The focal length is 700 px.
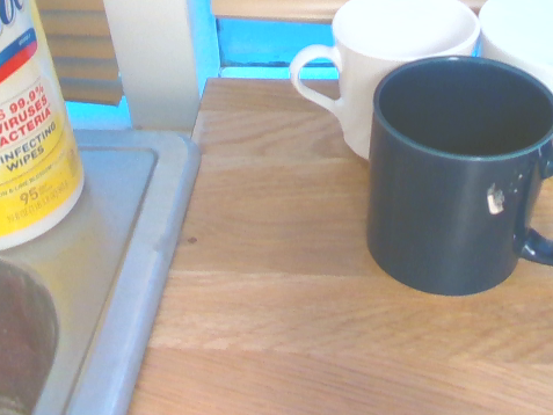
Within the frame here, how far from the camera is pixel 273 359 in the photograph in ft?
1.105

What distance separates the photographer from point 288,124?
47.4 cm

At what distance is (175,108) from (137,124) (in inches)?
1.61

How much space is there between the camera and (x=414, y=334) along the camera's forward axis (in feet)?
1.135

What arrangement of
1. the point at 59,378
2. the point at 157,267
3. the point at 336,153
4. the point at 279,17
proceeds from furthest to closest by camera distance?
the point at 279,17 → the point at 336,153 → the point at 157,267 → the point at 59,378

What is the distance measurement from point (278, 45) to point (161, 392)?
0.426m

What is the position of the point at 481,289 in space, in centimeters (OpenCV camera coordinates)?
(10.4, 4.1, 36.1)

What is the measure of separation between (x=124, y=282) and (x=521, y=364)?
19.7cm

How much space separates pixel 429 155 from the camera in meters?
0.305

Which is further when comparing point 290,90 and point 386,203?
point 290,90

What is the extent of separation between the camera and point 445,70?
36.2cm

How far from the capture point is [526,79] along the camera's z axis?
13.47 inches

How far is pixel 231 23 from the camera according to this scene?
663 mm

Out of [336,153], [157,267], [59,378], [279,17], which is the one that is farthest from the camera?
[279,17]

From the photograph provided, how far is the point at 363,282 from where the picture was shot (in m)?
0.371

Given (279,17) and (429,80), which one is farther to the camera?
(279,17)

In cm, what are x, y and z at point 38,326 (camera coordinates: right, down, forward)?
(-13.0, 6.5, 39.0)

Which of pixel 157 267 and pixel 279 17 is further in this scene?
pixel 279 17

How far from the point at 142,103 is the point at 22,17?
0.882ft

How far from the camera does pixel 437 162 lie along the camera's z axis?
12.02 inches

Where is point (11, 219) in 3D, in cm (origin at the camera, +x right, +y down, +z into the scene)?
(-14.0, 0.6, 37.3)

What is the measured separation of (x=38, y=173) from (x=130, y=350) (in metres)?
0.110

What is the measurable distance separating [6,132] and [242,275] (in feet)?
0.457
